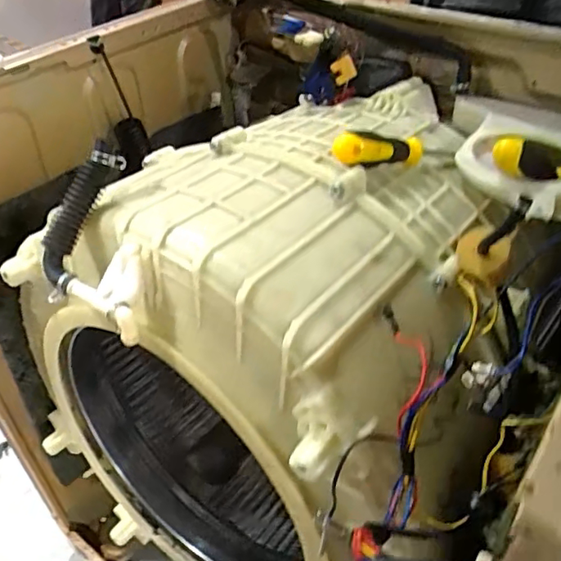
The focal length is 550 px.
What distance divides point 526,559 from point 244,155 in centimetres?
39.4

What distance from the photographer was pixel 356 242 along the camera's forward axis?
0.433 meters

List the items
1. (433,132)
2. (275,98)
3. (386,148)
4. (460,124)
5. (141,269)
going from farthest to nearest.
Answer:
(275,98)
(460,124)
(433,132)
(386,148)
(141,269)

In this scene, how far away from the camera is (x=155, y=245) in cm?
40.8

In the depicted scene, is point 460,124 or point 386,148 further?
point 460,124

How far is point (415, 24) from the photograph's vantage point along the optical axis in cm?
63.8

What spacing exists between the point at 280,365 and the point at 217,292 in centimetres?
6.8

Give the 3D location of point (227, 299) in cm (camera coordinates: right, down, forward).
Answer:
(-3.6, 1.3, 37.9)

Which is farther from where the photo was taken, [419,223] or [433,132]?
[433,132]

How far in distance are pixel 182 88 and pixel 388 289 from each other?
485mm

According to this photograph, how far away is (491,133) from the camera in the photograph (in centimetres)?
58.0

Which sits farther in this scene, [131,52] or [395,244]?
[131,52]

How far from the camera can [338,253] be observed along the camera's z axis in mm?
420

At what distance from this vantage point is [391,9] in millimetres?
647

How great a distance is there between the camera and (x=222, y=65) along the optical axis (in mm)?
806

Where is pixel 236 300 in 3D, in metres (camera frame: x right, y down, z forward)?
(-0.030, 0.014, 0.374)

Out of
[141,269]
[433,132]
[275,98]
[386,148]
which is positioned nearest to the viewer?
[141,269]

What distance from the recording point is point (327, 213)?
1.447 feet

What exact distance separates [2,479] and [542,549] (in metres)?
1.099

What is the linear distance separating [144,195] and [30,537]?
2.685 feet

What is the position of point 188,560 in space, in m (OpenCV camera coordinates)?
(-0.107, 0.325, 0.636)

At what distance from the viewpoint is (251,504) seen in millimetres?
761

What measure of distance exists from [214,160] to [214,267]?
160 millimetres
